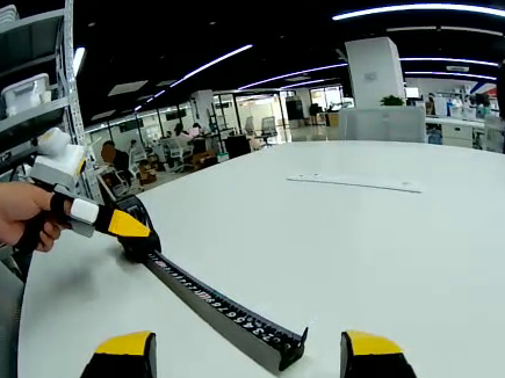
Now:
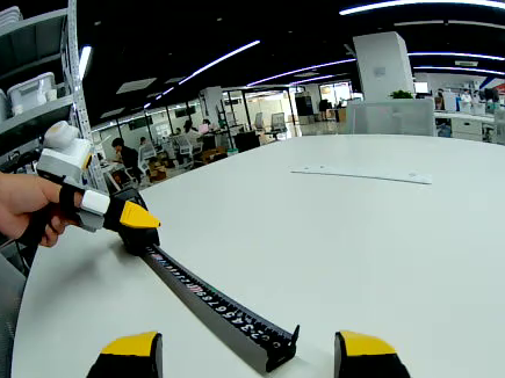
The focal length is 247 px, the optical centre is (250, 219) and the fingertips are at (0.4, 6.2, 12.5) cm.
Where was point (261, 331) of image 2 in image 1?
[272, 334]
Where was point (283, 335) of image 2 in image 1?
[293, 337]
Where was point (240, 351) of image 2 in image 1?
[253, 354]
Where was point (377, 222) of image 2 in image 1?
[372, 229]
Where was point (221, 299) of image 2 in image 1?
[230, 305]
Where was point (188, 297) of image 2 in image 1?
[197, 303]
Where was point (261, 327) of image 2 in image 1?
[271, 330]
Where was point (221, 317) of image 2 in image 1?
[232, 322]
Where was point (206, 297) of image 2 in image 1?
[215, 303]
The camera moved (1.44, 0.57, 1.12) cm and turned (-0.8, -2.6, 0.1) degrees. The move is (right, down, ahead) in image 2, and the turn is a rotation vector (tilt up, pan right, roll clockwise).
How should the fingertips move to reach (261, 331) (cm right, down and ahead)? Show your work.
In image 1: (272, 334)
Lens distortion: small
Corrected for the turn = (272, 334) rotated by (0.8, 2.6, -0.1) degrees = (283, 330)
Parallax in x = 283 - 261 = 22 px
Pixels from centre = 283 - 250 = 33 px
Depth = (focal length · move right - pixels from centre · move ahead) / parallax = (247 · 1.44 - 33 · 1.12) / 22 = (355.68 - 36.96) / 22 = 318.72 / 22 = 14.5 cm
Right of the camera ≈ 0.7 cm
Down from the camera ≈ 7.1 cm
Offset = (right, down, depth) - fingertips = (0.7, 7.1, 14.5) - (0.4, 6.2, 12.5) = (0.3, 0.9, 2.0) cm
Would closing now pinch that exact spot? no
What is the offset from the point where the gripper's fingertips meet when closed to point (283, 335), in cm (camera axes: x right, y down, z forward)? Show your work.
In image 1: (293, 337)
Lens distortion: large, but it has little effect on this depth
Corrected for the turn = (293, 337) rotated by (0.8, 2.6, -0.1) degrees = (305, 334)
Parallax in x = 305 - 283 = 22 px
Pixels from centre = 305 - 250 = 55 px
Depth = (focal length · move right - pixels from centre · move ahead) / parallax = (247 · 1.44 - 55 · 1.12) / 22 = (355.68 - 61.6) / 22 = 294.08 / 22 = 13.4 cm
Right of the camera ≈ 2.0 cm
Down from the camera ≈ 6.9 cm
Offset = (right, down, depth) - fingertips = (2.0, 6.9, 13.4) - (0.4, 6.2, 12.5) = (1.6, 0.7, 0.9) cm
Would closing now pinch that exact spot? maybe
